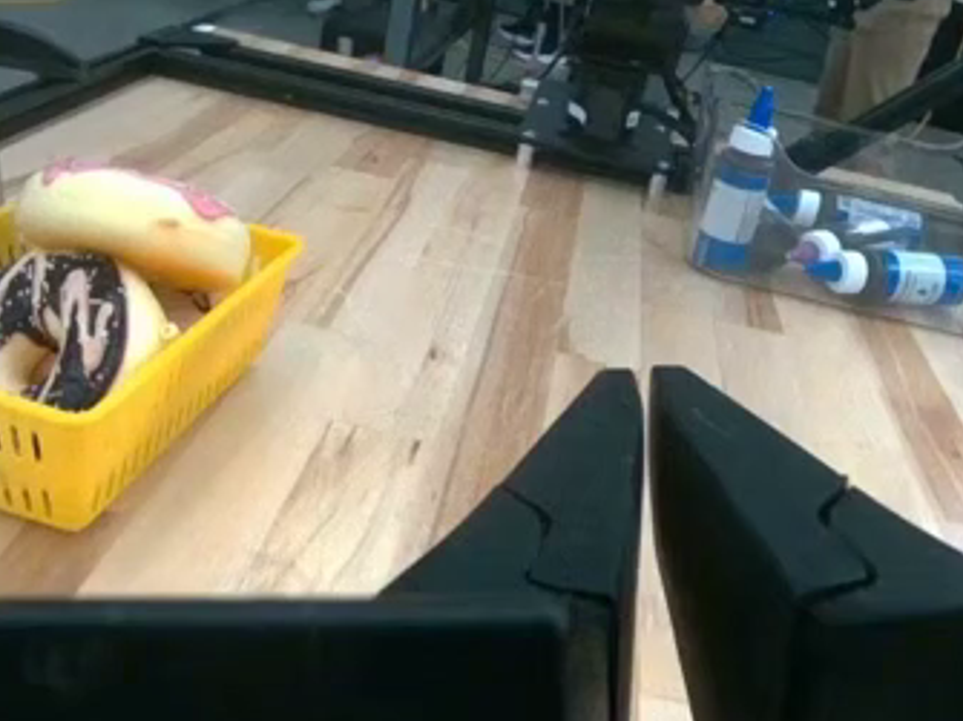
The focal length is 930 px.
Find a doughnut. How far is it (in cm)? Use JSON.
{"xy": [116, 211], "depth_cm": 32.2}
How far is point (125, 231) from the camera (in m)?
0.323
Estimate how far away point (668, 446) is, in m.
0.089
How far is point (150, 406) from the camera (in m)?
0.315
